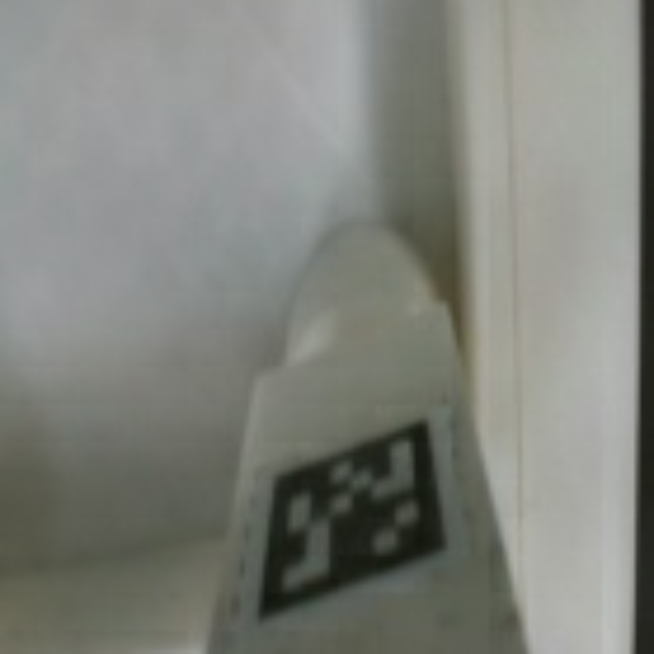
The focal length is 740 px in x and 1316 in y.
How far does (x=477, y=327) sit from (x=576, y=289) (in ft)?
0.056

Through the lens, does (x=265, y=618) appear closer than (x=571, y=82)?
Yes

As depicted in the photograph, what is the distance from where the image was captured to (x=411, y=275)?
0.138 meters

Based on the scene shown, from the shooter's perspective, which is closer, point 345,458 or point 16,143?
point 345,458

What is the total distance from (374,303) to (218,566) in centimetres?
5.4

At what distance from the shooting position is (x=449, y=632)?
6.9cm

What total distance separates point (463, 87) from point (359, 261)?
2.7 centimetres

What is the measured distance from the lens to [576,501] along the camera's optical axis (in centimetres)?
13.2

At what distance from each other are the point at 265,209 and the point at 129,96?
2.8 centimetres

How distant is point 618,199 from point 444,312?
3.3 cm

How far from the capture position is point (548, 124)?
119 millimetres

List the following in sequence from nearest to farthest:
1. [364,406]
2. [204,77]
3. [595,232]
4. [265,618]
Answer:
[265,618] < [364,406] < [595,232] < [204,77]

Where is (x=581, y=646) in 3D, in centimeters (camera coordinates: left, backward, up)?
(-4.9, -13.8, -3.4)

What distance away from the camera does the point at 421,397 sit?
0.323ft

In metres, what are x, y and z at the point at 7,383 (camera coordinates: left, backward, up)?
(0.066, -0.160, -0.007)

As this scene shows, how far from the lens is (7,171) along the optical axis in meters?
0.152

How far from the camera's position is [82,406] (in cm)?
16.1

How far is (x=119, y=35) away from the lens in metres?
0.147

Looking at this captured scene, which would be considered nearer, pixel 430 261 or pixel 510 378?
pixel 510 378

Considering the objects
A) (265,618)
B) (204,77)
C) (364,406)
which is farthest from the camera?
(204,77)

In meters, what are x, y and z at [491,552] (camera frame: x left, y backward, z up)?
(-0.017, -0.075, -0.013)

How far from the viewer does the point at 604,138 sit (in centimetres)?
11.9

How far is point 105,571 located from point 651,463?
4.76 inches
